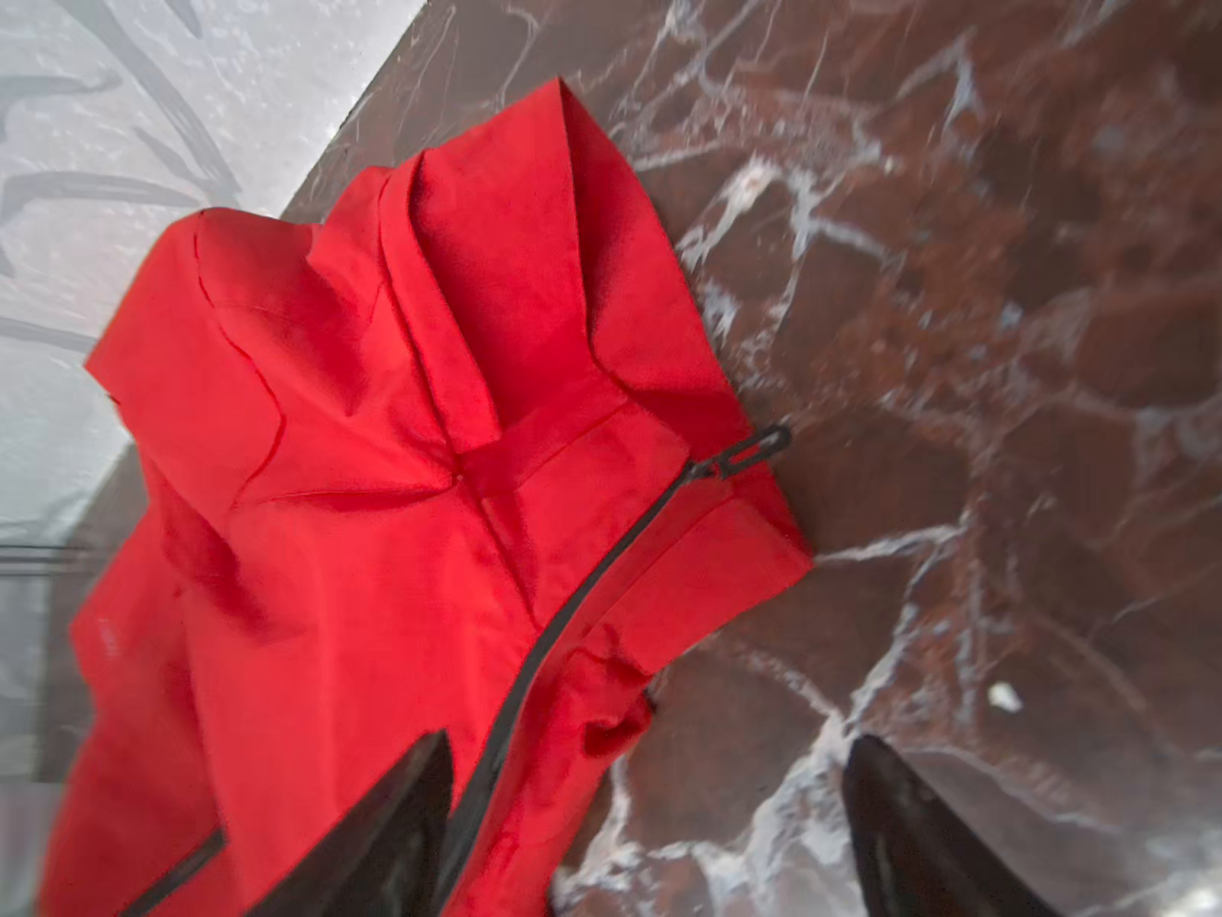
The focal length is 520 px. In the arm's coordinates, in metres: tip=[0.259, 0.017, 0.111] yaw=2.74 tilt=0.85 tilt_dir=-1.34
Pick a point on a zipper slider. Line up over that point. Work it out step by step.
Zipper slider: pixel (759, 447)
Where the gripper would land: (803, 665)
Offset right in the image ≈ -0.011 m
Offset up in the image ≈ 0.074 m
Image right, in the arm's axes = (cos(yaw), sin(yaw)) = (cos(2.74), sin(2.74)) = (-0.920, 0.391)
Image up, in the arm's axes = (-sin(yaw), cos(yaw)) = (-0.391, -0.920)
Move = offset right × image right + offset up × image up = -0.011 × (-0.920, 0.391) + 0.074 × (-0.391, -0.920) = (-0.019, -0.072) m
Target = tip + move = (0.259, 0.017) + (-0.019, -0.072) = (0.240, -0.055) m
Length of the move = √((-0.019)² + (-0.072)²) = 0.074 m
Lined up before the move (within 0.02 m)? 0.074 ≥ 0.02, so no
